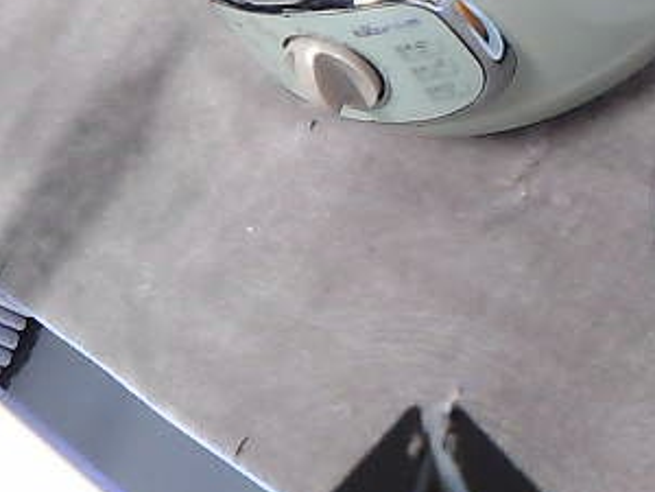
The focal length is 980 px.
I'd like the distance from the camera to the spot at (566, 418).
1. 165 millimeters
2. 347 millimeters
2
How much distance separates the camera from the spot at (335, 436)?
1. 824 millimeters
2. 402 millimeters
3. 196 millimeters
2
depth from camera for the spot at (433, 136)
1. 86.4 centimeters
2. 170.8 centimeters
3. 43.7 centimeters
3
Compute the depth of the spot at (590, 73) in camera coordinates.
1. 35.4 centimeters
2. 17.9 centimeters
1
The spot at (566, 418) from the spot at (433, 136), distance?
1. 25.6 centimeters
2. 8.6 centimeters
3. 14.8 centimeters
3
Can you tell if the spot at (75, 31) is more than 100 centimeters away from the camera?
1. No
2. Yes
1
